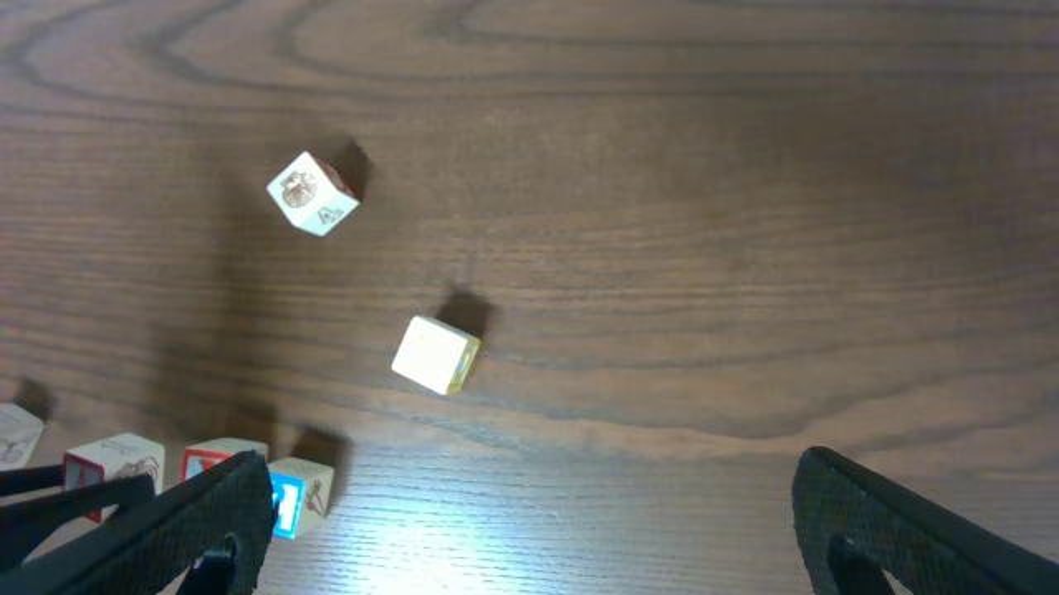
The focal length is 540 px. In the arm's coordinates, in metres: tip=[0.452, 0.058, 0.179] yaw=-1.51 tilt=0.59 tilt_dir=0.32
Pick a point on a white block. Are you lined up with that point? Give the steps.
White block: at (310, 192)
Spot straight below the gripper: (587, 412)
Error right in the image ≈ -0.142 m
Error up in the image ≈ 0.113 m
Image right, in the arm's axes = (cos(yaw), sin(yaw)) = (cos(-1.51), sin(-1.51)) = (0.061, -0.998)
Image up, in the arm's axes = (-sin(yaw), cos(yaw)) = (0.998, 0.061)
Move = error right * image right + error up * image up = -0.142 * (0.061, -0.998) + 0.113 * (0.998, 0.061) = (0.104, 0.149) m
New position = tip + move = (0.452, 0.058) + (0.104, 0.149) = (0.556, 0.207) m
Distance to move = sqrt(0.104^2 + 0.149^2) = 0.182 m
Lined up (within 0.02 m)? 0.182 >= 0.02, so no
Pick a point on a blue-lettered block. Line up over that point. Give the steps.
Blue-lettered block: at (303, 478)
Spot straight below the gripper: (587, 412)
Error right in the image ≈ -0.140 m
Error up in the image ≈ -0.035 m
Image right, in the arm's axes = (cos(yaw), sin(yaw)) = (cos(-1.51), sin(-1.51)) = (0.061, -0.998)
Image up, in the arm's axes = (-sin(yaw), cos(yaw)) = (0.998, 0.061)
Move = error right * image right + error up * image up = -0.140 * (0.061, -0.998) + (-0.035) * (0.998, 0.061) = (-0.043, 0.138) m
New position = tip + move = (0.452, 0.058) + (-0.043, 0.138) = (0.409, 0.196) m
Distance to move = sqrt((-0.043)^2 + 0.138^2) = 0.145 m
Lined up before the move (within 0.02 m)? 0.145 >= 0.02, so no
